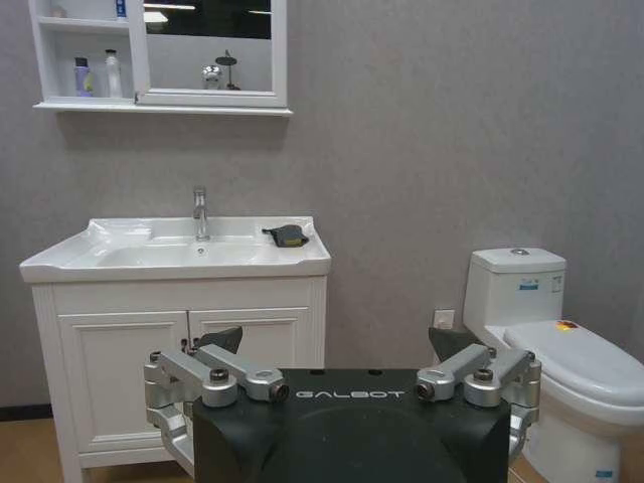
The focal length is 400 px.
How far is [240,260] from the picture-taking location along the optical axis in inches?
53.36

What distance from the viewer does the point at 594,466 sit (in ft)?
4.040

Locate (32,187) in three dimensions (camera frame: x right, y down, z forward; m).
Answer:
(-0.992, -0.197, 1.359)

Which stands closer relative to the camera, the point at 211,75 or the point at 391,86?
the point at 211,75

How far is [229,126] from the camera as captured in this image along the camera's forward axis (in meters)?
1.394

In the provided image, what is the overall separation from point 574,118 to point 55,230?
79.55 inches

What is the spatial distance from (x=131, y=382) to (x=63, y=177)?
76.8cm

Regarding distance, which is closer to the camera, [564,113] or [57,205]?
[57,205]

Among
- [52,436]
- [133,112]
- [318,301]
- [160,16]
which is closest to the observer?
[318,301]

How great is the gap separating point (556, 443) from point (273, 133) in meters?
1.420

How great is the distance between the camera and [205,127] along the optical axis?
4.543ft

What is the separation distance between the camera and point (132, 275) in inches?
39.85

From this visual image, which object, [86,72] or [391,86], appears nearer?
[86,72]

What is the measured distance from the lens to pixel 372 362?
1.719 meters

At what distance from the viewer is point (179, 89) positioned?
1.256 m

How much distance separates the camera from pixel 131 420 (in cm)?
113.2

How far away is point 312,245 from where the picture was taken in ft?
4.234

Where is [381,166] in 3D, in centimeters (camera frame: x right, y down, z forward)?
(24.7, -29.7, 150.5)

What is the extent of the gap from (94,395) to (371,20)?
1.486m

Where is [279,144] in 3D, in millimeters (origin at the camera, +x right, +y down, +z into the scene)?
(-138, -363, 1434)

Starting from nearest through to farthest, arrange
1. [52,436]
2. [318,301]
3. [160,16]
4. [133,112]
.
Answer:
[318,301], [160,16], [133,112], [52,436]

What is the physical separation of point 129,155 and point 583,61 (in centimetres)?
173.3

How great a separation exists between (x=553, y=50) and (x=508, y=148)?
0.387m
